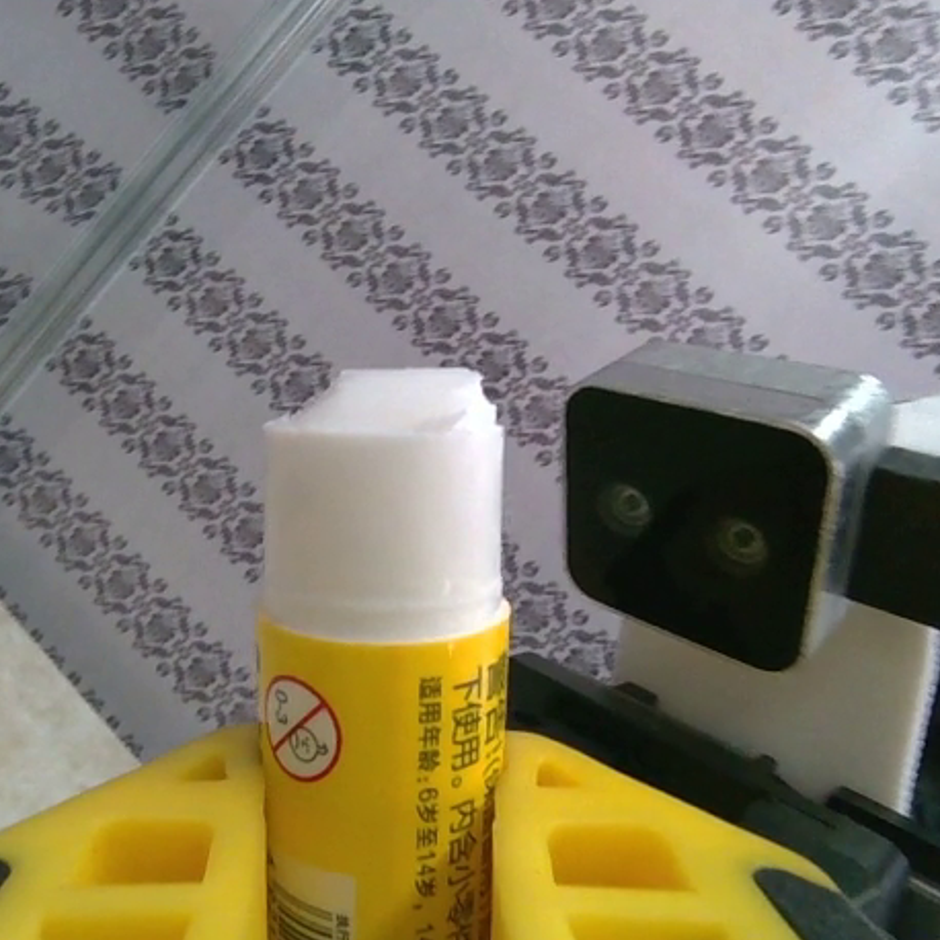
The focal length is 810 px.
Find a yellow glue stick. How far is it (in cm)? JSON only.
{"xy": [382, 620], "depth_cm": 7.2}
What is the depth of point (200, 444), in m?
0.784
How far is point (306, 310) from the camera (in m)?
0.758
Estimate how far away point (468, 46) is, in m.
0.721
